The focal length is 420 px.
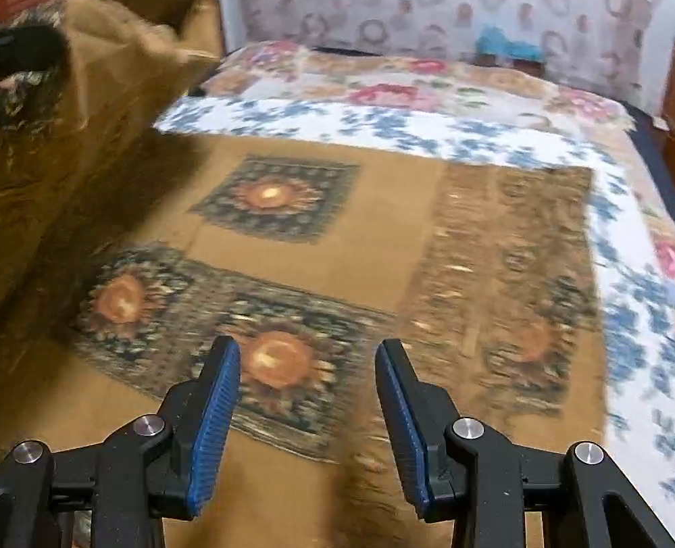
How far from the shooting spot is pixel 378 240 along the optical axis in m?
0.25

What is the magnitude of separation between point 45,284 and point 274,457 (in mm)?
198

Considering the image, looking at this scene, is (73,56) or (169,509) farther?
(73,56)

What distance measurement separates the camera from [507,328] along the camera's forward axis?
0.664 feet

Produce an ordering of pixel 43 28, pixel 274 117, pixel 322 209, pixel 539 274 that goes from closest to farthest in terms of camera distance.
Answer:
pixel 43 28, pixel 539 274, pixel 322 209, pixel 274 117

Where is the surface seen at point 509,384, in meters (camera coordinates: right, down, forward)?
(0.081, 0.053, 0.180)

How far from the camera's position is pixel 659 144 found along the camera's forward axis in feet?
3.12

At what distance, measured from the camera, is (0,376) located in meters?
0.19

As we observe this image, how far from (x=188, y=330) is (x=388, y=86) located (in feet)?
3.82

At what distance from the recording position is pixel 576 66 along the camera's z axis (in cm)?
157.1

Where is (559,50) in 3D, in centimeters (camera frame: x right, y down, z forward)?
(108.6, -103.1, 157.1)

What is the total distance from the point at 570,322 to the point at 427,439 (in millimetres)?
160

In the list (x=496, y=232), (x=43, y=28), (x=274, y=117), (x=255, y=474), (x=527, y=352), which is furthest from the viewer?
(x=274, y=117)

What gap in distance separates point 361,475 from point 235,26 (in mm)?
2512

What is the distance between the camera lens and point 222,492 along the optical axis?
149 millimetres

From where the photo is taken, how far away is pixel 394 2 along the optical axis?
68.11 inches

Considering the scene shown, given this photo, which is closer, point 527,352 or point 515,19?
point 527,352

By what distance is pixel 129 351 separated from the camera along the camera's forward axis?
0.668 ft

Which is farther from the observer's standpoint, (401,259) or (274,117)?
(274,117)

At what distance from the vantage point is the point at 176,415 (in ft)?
0.27

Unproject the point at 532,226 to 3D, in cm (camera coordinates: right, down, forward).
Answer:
(12.5, -2.8, 24.5)

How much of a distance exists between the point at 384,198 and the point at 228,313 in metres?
0.14

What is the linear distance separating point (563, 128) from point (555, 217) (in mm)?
963
